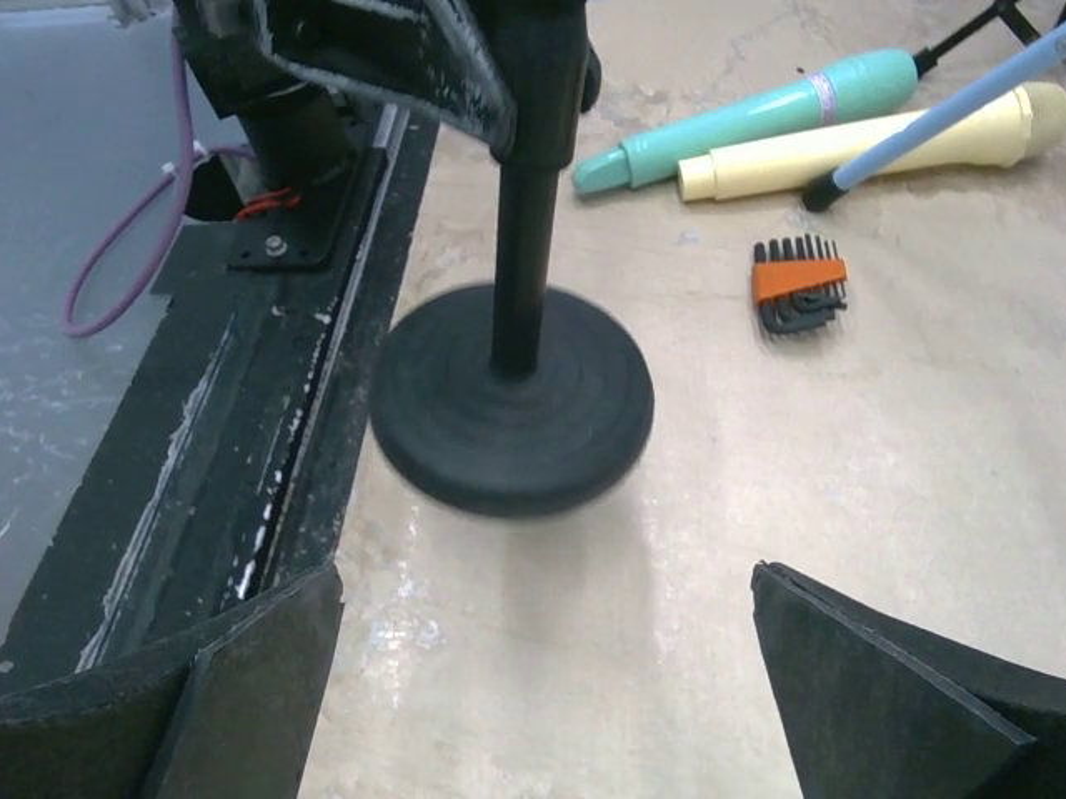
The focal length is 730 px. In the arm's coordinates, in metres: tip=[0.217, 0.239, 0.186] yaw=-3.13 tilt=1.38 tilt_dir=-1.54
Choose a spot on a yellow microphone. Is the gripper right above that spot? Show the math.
Yellow microphone: at (1013, 132)
Spot straight below the gripper: (592, 761)
Gap right in the picture ≈ 0.268 m
Gap up in the picture ≈ 0.327 m
Picture right, in the arm's axes = (cos(yaw), sin(yaw)) = (cos(-3.13), sin(-3.13)) = (-1.000, -0.012)
Picture up, in the arm's axes = (-sin(yaw), cos(yaw)) = (0.012, -1.000)
Move = gap right × picture right + gap up × picture up = 0.268 × (-1.000, -0.012) + 0.327 × (0.012, -1.000) = (-0.264, -0.330) m
Goal = tip + move = (0.217, 0.239) + (-0.264, -0.330) = (-0.047, -0.091) m
Distance to move = √((-0.264)² + (-0.330)²) = 0.423 m
Lined up (within 0.02 m)? 0.423 ≥ 0.02, so no
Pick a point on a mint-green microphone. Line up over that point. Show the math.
Mint-green microphone: at (860, 87)
Spot straight below the gripper: (592, 761)
Gap right in the picture ≈ 0.191 m
Gap up in the picture ≈ 0.384 m
Picture right, in the arm's axes = (cos(yaw), sin(yaw)) = (cos(-3.13), sin(-3.13)) = (-1.000, -0.012)
Picture up, in the arm's axes = (-sin(yaw), cos(yaw)) = (0.012, -1.000)
Move = gap right × picture right + gap up × picture up = 0.191 × (-1.000, -0.012) + 0.384 × (0.012, -1.000) = (-0.186, -0.386) m
Goal = tip + move = (0.217, 0.239) + (-0.186, -0.386) = (0.031, -0.147) m
Distance to move = √((-0.186)² + (-0.386)²) = 0.428 m
Lined up before the move (within 0.02 m)? 0.428 ≥ 0.02, so no
